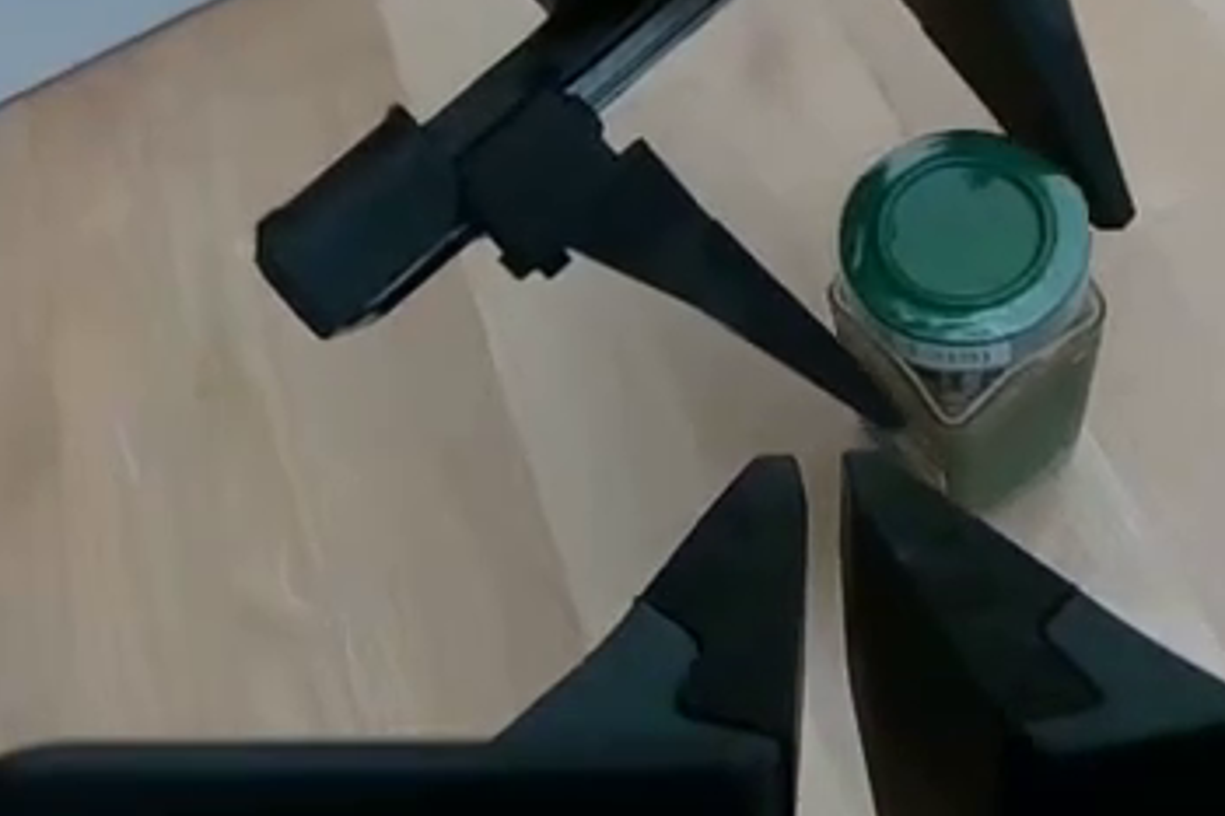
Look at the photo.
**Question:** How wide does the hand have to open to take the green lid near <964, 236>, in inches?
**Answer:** 1.7 inches

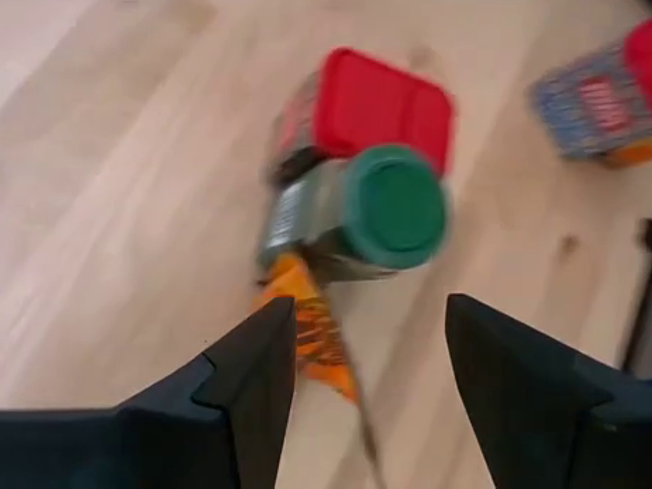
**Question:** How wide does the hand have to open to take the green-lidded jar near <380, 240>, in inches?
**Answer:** 1.7 inches

